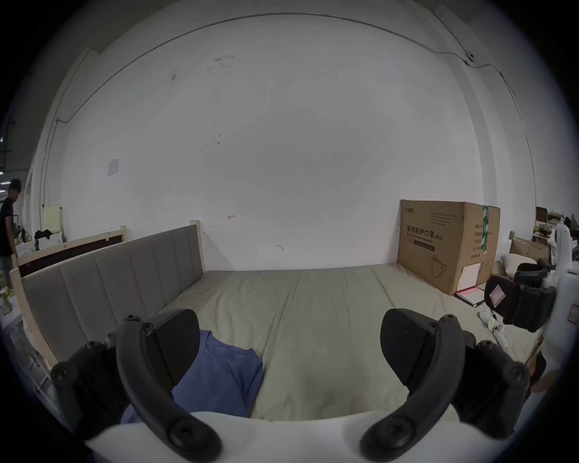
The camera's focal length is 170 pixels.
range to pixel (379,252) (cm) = 118.2
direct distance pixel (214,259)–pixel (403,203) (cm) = 147.1
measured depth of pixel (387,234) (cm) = 116.0
